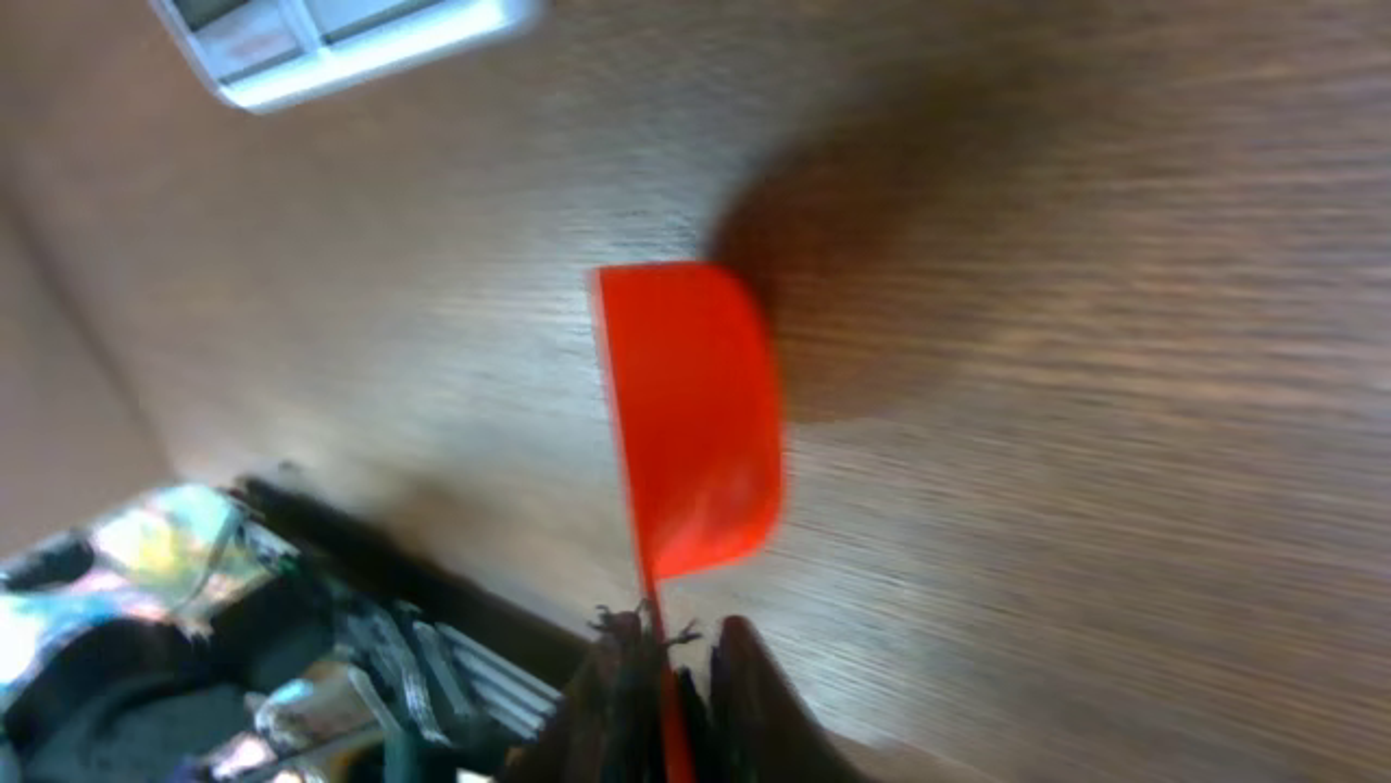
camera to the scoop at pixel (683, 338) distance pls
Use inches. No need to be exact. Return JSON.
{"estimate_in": 4}
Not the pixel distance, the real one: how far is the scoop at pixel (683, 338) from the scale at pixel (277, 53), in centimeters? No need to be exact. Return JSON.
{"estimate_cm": 16}
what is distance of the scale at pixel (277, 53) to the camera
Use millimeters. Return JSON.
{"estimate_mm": 187}
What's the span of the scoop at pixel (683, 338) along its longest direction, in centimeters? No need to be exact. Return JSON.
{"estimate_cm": 5}
